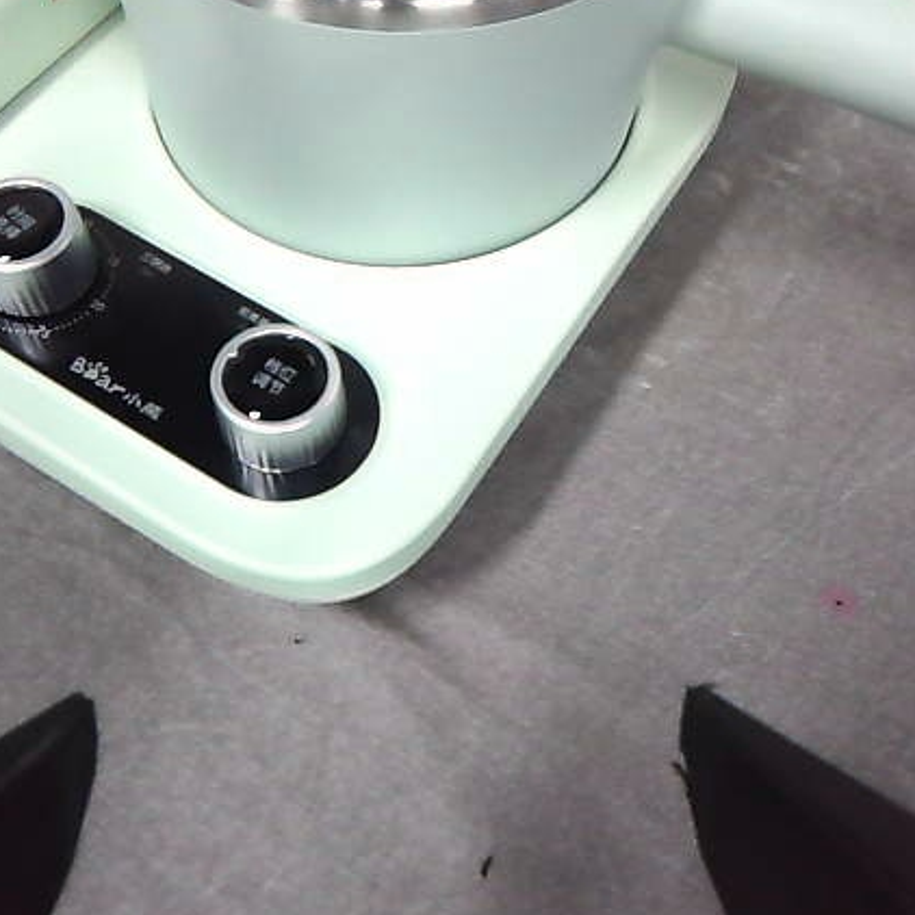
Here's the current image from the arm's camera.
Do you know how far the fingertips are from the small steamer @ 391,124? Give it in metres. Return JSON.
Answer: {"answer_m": 0.163}
